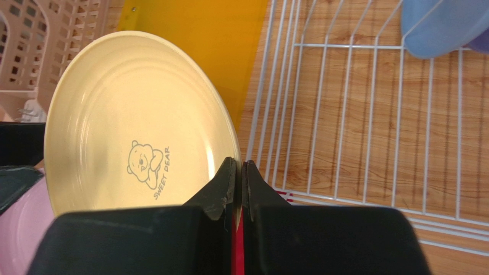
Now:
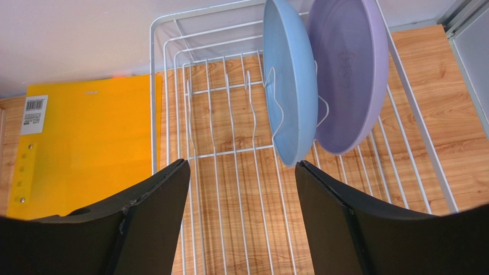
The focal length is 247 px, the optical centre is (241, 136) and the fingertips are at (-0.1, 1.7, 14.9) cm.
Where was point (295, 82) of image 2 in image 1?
out of view
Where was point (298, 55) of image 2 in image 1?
out of view
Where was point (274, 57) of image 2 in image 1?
out of view
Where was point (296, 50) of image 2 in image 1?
out of view
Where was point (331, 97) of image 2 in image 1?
out of view
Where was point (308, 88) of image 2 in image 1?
out of view
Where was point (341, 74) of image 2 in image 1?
out of view
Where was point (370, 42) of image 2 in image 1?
out of view
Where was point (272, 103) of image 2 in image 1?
[412, 0]
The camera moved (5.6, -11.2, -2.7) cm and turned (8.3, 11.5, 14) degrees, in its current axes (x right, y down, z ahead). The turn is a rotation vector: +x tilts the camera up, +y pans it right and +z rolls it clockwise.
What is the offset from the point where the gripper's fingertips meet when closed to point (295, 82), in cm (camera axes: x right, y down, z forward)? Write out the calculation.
Match in image 1: out of view, so can't triangulate
Depth ≈ 20.5 cm
Right of the camera = (x - centre x) · depth / focal length = (295 - 241) · 20.5 / 247 = 4.5 cm
Down from the camera = (y - centre y) · depth / focal length = (82 - 136) · 20.5 / 247 = -4.5 cm
Offset = (right, down, depth) - fingertips = (4.5, -4.5, 20.5) - (-0.1, 1.7, 14.9) = (4.6, -6.2, 5.6) cm
Would closing now pinch that exact spot? no
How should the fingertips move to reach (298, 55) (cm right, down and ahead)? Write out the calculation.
Match in image 1: out of view, so can't triangulate
Depth ≈ 20.5 cm
Right of the camera = (x - centre x) · depth / focal length = (298 - 241) · 20.5 / 247 = 4.7 cm
Down from the camera = (y - centre y) · depth / focal length = (55 - 136) · 20.5 / 247 = -6.7 cm
Offset = (right, down, depth) - fingertips = (4.7, -6.7, 20.5) - (-0.1, 1.7, 14.9) = (4.8, -8.4, 5.6) cm
Would closing now pinch that exact spot? no
